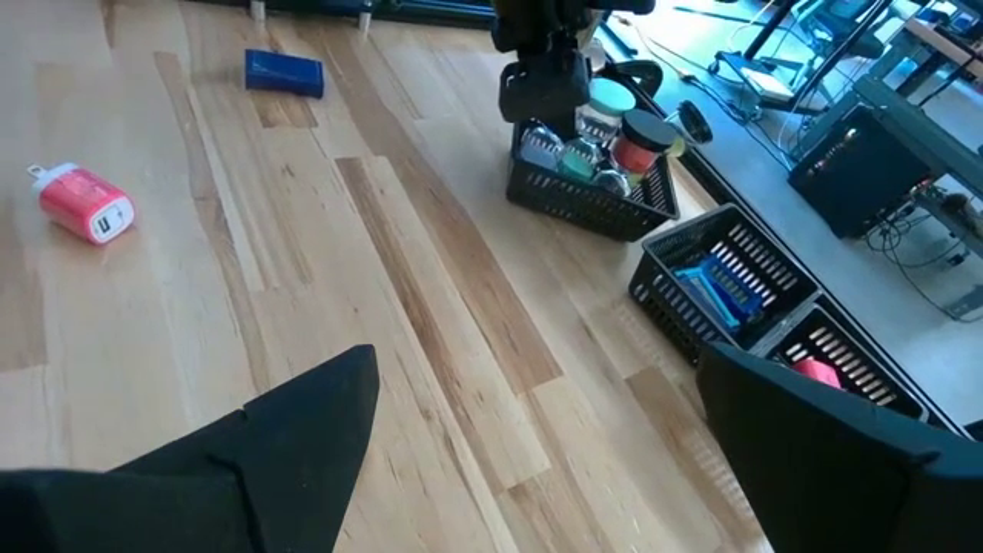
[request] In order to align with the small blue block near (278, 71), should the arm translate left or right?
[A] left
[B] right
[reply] A
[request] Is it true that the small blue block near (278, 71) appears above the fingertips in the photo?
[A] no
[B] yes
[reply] B
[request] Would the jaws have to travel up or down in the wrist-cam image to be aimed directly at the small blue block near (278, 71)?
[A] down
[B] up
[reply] B
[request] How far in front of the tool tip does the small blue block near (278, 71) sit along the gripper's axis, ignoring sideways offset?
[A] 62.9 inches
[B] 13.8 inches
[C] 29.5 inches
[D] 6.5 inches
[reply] B
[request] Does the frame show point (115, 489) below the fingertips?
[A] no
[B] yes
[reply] B
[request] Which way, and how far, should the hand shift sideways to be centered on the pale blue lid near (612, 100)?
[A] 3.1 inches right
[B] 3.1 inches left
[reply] A
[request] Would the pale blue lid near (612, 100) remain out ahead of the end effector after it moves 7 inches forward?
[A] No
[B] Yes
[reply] B
